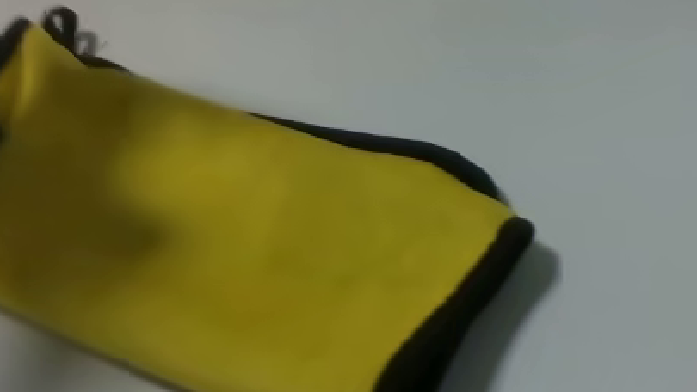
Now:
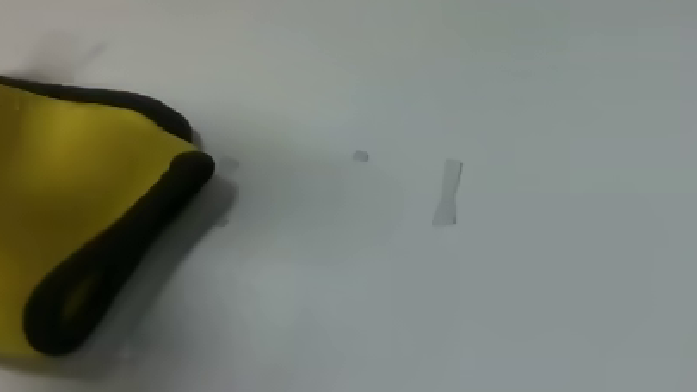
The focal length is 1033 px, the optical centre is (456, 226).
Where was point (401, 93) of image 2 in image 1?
[402, 93]
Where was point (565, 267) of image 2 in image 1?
[566, 267]
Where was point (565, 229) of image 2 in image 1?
[566, 229]
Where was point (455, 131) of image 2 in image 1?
[455, 131]
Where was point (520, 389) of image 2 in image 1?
[521, 390]
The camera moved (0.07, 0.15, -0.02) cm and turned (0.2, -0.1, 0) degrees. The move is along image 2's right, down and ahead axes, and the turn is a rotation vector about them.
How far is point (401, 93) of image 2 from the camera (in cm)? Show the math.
Match in image 1: (402, 93)
Lens distortion: small
With the camera's turn undone = (402, 93) rotated by (-0.2, 0.1, 0) degrees = (404, 97)
Shift in y = 97 - 93 = 4 px, too small to triangulate
Depth by eye ~ 48.7 cm
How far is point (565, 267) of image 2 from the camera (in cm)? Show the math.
Match in image 1: (566, 267)
Lens distortion: small
With the camera's turn undone = (566, 267) rotated by (-0.2, 0.1, 0) degrees = (568, 271)
Shift in y = 271 - 267 = 4 px, too small to triangulate
Depth by eye ~ 41.1 cm
